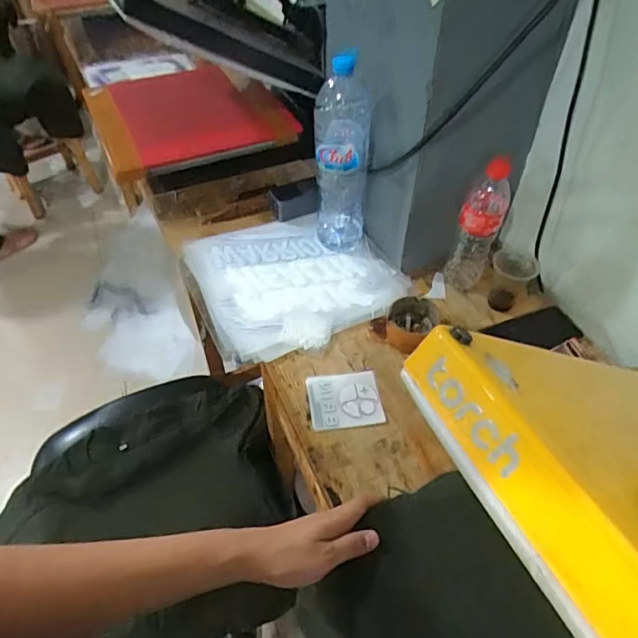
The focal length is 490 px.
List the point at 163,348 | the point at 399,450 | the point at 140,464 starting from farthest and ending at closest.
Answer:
the point at 163,348 > the point at 140,464 > the point at 399,450

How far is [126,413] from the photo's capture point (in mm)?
1064

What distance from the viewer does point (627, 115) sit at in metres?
0.743

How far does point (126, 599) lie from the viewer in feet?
1.232

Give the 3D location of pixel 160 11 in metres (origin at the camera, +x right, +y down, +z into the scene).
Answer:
(-0.214, -0.416, 0.668)

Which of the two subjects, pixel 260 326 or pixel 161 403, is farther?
pixel 161 403

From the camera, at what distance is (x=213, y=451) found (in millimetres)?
1021

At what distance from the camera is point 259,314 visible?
2.639ft

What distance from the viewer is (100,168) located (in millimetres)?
2450

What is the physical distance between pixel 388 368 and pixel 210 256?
39.8cm

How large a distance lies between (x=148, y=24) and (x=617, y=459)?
86.0 centimetres

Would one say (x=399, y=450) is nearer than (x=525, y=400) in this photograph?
No

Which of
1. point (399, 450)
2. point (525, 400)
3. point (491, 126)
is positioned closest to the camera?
point (525, 400)

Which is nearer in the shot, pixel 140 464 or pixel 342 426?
pixel 342 426

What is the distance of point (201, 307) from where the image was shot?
0.829 meters

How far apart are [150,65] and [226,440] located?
1012 millimetres

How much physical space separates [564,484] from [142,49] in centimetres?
139.5

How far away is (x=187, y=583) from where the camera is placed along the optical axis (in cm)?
39.0

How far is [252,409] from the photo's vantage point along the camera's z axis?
1.064 m

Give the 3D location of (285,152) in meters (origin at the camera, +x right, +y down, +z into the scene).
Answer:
(-0.070, -0.350, 1.041)

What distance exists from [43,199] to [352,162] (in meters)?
2.174

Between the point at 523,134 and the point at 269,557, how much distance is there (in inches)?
27.55

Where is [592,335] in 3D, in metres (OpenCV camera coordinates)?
(0.456, 0.027, 0.825)
